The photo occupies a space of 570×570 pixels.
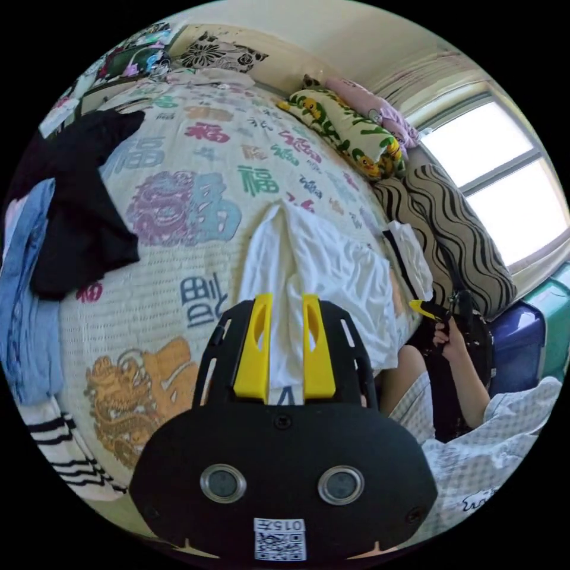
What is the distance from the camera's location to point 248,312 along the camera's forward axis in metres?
0.102

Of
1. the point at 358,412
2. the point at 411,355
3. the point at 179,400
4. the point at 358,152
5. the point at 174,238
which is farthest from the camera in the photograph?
the point at 358,152

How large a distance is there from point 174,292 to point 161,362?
85mm

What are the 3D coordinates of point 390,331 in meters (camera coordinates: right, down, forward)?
(0.299, 0.117, 0.420)

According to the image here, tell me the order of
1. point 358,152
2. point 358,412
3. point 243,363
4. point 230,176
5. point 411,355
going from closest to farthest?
1. point 358,412
2. point 243,363
3. point 230,176
4. point 411,355
5. point 358,152

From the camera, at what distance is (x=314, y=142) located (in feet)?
2.057

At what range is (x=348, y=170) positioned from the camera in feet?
2.386

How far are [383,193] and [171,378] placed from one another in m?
1.228

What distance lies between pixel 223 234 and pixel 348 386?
0.244 meters

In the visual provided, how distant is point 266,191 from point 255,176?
0.050 metres

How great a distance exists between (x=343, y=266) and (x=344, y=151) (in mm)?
940

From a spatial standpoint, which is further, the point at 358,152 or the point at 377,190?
the point at 377,190

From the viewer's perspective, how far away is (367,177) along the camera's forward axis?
0.880 m

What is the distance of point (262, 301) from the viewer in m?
0.110

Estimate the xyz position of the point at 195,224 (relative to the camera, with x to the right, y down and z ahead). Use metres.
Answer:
(-0.136, -0.097, 0.210)

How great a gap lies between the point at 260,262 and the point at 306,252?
0.265 ft

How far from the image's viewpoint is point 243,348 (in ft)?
0.261

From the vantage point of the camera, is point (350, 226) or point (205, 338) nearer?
point (205, 338)

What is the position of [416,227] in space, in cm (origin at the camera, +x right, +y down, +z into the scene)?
(73.6, -35.8, 74.2)

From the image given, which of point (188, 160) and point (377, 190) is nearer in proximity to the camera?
point (188, 160)

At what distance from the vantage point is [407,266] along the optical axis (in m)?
0.545

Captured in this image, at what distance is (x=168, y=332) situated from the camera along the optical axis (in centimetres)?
16.1

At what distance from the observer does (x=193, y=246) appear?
20.4 centimetres
